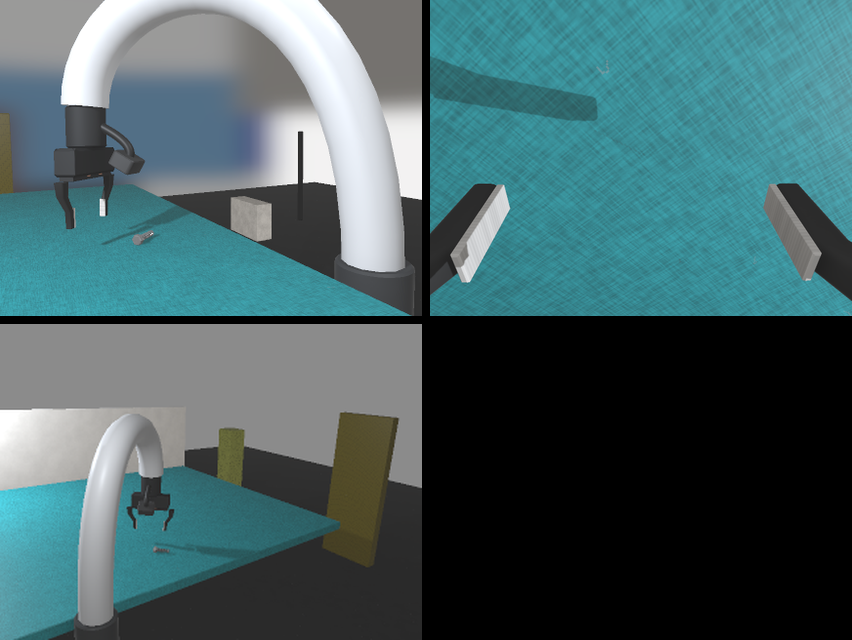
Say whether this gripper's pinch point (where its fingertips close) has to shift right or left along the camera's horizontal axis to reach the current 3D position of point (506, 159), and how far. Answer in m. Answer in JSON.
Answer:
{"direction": "left", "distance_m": 0.059}

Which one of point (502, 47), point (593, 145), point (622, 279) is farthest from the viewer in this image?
point (622, 279)

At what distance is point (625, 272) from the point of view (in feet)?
0.594

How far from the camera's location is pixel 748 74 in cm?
12.7

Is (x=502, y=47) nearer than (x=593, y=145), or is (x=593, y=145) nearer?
(x=502, y=47)

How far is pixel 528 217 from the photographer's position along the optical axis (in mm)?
159

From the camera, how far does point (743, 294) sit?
0.194m

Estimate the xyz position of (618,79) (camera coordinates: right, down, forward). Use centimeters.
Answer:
(-0.9, -3.1, 12.6)

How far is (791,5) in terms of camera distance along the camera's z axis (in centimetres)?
11.4

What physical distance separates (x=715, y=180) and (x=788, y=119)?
0.042 m

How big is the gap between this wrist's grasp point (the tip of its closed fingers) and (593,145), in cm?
4.6

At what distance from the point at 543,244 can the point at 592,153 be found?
6.3 centimetres

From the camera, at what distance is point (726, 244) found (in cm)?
17.3

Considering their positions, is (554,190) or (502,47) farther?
(554,190)

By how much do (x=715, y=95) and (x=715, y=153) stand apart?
2.8 centimetres

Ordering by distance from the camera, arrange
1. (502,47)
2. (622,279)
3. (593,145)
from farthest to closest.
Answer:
(622,279) → (593,145) → (502,47)

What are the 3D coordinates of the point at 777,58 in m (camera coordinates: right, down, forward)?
(0.054, -0.039, 0.124)

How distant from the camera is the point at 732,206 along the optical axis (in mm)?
160

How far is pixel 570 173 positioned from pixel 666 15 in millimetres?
79

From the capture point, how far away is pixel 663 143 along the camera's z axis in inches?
5.53

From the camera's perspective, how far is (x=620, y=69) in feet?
0.406

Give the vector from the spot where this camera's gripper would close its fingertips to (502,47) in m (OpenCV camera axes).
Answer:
(-0.051, -0.054, 0.016)

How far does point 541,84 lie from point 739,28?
0.259 ft

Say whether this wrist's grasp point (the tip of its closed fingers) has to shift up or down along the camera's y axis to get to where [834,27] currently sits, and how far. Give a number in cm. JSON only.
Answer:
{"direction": "up", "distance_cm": 6.2}

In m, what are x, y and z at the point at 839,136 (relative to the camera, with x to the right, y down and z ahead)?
(0.090, -0.010, 0.142)

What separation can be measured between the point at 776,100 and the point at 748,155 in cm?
2.7

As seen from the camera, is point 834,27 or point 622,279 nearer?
point 834,27
